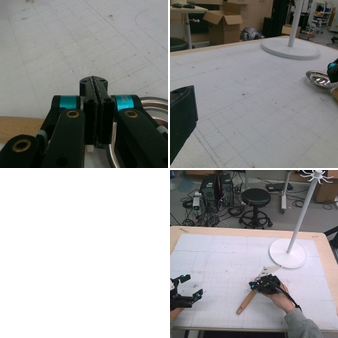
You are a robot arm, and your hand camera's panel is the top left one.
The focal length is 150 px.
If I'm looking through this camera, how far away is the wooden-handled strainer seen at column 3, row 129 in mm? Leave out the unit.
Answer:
124
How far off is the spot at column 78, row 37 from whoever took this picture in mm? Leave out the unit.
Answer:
206
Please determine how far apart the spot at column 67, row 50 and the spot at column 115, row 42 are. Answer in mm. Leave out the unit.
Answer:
61
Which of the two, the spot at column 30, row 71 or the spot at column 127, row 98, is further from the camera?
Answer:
spot at column 30, row 71
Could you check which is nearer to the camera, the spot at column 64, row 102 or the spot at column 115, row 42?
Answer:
spot at column 64, row 102
